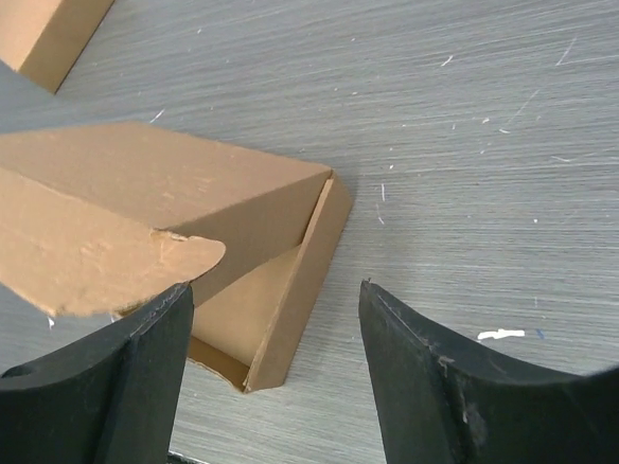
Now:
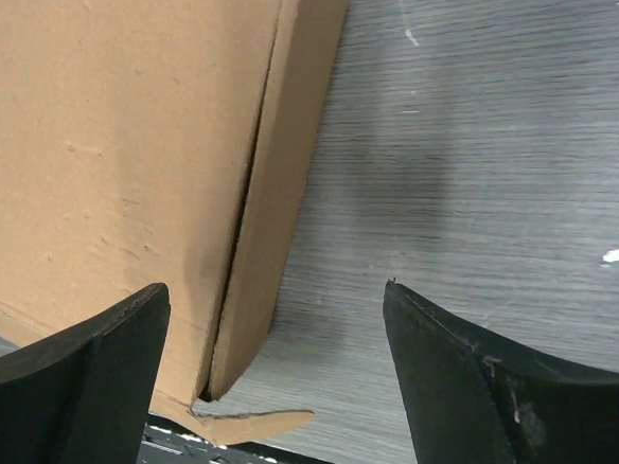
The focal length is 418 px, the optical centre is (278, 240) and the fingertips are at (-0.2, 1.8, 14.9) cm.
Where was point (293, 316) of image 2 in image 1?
[301, 370]
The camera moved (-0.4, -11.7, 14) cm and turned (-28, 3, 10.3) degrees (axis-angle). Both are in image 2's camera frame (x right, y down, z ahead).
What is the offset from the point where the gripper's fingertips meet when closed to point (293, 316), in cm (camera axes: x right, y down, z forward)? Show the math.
In image 1: (301, 370)
Lens distortion: small
With the camera's turn undone = (301, 370) rotated by (28, -3, -10.3) degrees = (282, 158)
Shift in y = 158 - 316 = -158 px
Pixels from centre = 158 - 240 = -82 px
Depth = (focal length · move down - pixels from centre · move ahead) / shift = (418 · (-11.7) - (-82) · 14) / (-158) = (-4890.6 - (-1148)) / (-158) = -3742.6 / (-158) = 23.7 cm
Right of the camera = (x - centre x) · depth / focal length = (293 - 278) · 23.7 / 418 = 0.9 cm
Down from the camera = (y - centre y) · depth / focal length = (316 - 240) · 23.7 / 418 = 4.3 cm
From the fingertips = (right, down, depth) - fingertips = (0.9, 4.3, 23.7) - (-0.2, 1.8, 14.9) = (1.1, 2.5, 8.8) cm
Between the fingers? no
